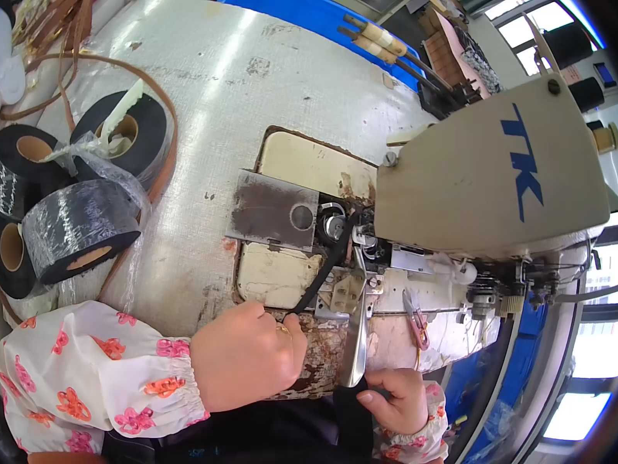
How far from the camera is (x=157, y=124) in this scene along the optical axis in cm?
14.1

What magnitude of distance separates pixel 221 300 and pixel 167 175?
120 millimetres

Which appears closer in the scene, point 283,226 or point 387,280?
point 283,226

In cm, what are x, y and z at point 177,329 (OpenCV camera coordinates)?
(-11.2, 8.6, 17.1)

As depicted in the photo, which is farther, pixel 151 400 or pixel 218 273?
pixel 218 273

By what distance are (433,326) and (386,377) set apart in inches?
7.40

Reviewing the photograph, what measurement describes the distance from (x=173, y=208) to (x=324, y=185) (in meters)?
0.152

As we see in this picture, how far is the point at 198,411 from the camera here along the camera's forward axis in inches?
4.17

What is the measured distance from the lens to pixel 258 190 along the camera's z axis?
21.4cm

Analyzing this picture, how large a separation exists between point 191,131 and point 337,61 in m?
0.240

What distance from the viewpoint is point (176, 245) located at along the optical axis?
0.179 m

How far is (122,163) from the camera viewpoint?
127mm

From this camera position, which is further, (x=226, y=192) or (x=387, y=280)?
(x=387, y=280)

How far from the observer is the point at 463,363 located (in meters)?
1.301

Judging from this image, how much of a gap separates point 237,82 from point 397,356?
39.3 centimetres

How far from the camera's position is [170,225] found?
178 millimetres

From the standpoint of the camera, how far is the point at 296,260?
0.738 feet

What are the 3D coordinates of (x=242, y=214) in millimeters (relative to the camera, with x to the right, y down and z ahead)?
(-59, -16, 205)

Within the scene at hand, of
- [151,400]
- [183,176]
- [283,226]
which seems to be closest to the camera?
[151,400]

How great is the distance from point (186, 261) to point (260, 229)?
0.072m

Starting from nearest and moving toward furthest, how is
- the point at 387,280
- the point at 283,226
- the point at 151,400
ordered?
the point at 151,400 → the point at 283,226 → the point at 387,280

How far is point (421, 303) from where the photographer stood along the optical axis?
0.305 meters

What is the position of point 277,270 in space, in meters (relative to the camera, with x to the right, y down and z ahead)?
(-0.028, 0.035, 0.216)
